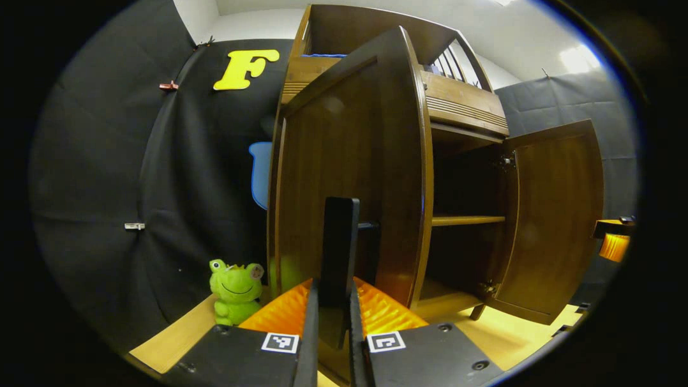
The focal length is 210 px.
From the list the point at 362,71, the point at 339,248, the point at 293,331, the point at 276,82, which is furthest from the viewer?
the point at 276,82

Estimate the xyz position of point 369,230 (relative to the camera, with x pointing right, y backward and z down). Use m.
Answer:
(0.021, -0.164, 0.034)

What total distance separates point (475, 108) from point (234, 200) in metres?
0.878

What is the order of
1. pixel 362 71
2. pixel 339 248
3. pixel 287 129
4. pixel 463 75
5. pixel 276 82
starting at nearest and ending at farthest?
pixel 339 248, pixel 362 71, pixel 287 129, pixel 463 75, pixel 276 82

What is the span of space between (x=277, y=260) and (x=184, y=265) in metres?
0.660

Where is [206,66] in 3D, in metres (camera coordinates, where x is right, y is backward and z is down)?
(-0.700, -0.674, -0.749)

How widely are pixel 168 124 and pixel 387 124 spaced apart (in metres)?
0.966

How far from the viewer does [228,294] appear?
1.259 feet

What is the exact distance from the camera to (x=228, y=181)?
2.338 ft

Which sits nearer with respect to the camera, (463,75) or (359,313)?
(359,313)

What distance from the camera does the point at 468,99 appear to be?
0.395 m

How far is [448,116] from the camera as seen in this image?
0.389 metres

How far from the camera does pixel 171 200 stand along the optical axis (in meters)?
0.622

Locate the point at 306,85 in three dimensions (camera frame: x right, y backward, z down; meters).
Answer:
(-0.073, -0.355, -0.249)

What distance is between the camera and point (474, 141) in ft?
1.505

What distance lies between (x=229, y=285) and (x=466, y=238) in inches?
27.81

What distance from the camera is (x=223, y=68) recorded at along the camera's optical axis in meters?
0.704

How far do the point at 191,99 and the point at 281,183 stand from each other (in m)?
0.802

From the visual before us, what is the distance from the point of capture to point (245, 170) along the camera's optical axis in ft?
2.412

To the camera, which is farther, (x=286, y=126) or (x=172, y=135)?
(x=172, y=135)

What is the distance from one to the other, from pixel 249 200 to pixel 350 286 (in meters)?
0.727

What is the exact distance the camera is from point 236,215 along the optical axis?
722 mm

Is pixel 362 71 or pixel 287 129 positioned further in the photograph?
pixel 287 129
